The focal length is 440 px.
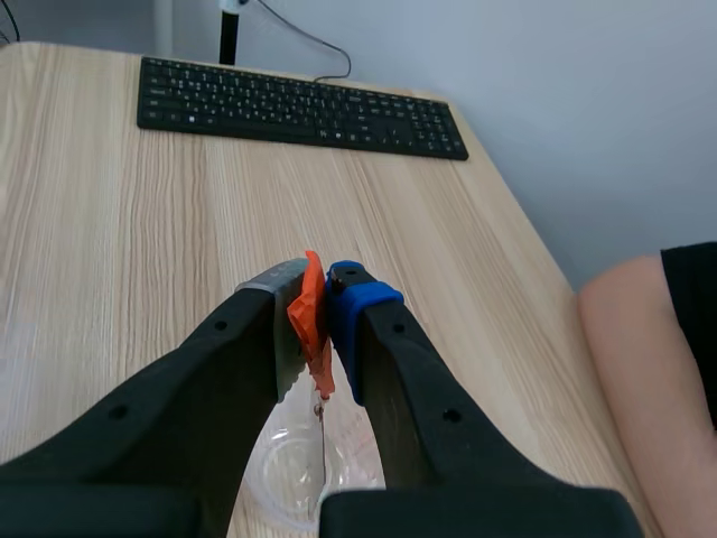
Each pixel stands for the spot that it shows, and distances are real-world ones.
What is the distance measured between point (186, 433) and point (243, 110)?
50.1cm

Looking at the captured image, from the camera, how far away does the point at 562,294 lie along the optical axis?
0.509 meters

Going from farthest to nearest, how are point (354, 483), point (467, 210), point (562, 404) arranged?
point (467, 210) → point (562, 404) → point (354, 483)

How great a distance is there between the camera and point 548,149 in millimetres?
700

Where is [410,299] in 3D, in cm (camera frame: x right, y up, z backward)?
(4.5, -3.3, -43.4)

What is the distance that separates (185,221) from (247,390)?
1.162 feet

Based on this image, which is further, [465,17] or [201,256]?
[465,17]

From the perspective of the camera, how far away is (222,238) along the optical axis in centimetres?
41.0

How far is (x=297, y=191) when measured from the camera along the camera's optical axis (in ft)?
1.568

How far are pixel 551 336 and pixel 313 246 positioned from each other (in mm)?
267

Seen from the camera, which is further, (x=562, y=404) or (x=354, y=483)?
(x=562, y=404)

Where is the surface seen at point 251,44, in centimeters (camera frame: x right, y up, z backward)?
(-21.0, 41.1, -80.4)

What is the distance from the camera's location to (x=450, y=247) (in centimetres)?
49.8

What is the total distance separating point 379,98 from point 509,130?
23.4 centimetres

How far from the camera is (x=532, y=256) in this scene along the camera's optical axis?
20.99 inches

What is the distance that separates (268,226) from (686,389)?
412 mm

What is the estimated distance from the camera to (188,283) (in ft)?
1.219

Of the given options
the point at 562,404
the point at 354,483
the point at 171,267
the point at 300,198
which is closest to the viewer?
the point at 354,483

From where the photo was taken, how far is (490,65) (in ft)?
2.163

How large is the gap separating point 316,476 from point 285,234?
8.86 inches

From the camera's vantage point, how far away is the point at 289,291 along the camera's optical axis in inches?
4.40

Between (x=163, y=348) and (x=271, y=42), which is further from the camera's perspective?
(x=271, y=42)

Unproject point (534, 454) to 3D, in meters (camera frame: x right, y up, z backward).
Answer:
(0.144, -0.160, -0.370)
